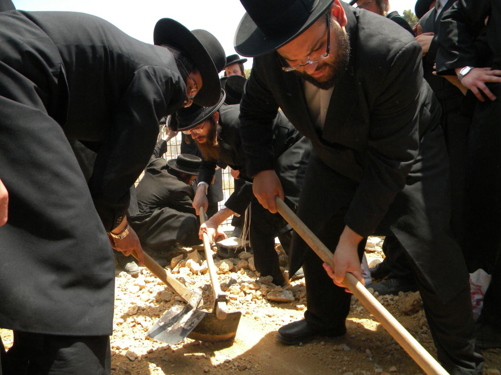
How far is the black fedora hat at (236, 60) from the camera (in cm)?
425.0
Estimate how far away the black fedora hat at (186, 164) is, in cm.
305.0
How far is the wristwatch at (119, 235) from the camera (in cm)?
127.0
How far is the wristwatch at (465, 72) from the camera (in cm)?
148.0
